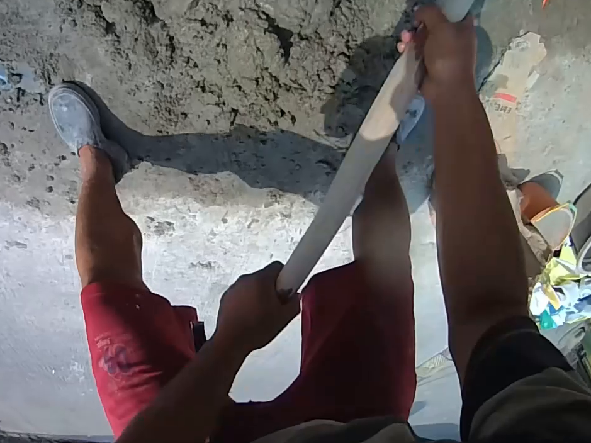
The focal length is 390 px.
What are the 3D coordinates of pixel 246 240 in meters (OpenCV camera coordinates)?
(-0.154, 0.058, 1.217)

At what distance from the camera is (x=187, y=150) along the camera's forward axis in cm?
94.7

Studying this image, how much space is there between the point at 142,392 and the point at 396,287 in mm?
460

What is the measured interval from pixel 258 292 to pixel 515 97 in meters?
1.10

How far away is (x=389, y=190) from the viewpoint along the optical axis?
2.963 ft

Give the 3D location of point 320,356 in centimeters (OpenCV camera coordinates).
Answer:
(4.7, 21.5, 60.3)

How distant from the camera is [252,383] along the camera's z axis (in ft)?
5.52

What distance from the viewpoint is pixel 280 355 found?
1.77 m

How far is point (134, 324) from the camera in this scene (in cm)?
49.5

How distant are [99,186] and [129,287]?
286 mm

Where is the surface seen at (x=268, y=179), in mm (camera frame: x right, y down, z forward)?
(-74, -114, 1070)

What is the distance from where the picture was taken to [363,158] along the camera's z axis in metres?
0.44

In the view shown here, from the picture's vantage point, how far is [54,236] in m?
1.01

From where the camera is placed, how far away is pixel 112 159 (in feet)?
2.68

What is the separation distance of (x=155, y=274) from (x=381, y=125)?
3.367 feet

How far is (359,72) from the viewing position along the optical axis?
82.1 centimetres

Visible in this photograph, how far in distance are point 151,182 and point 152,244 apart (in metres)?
0.25
